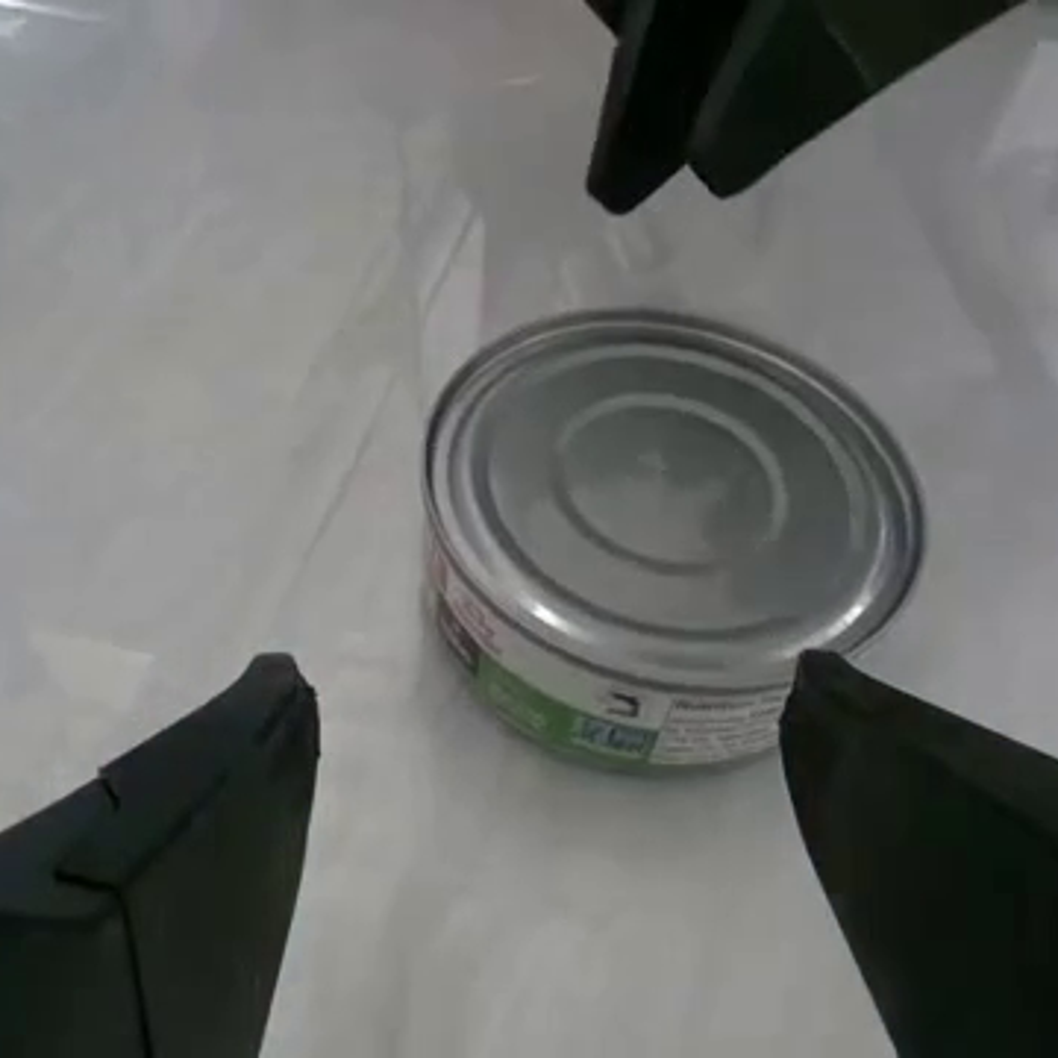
The camera is separated from the short round tin located at x=671, y=542 by 6.1 inches.
The short round tin located at x=671, y=542 has a width of 3.2 inches.
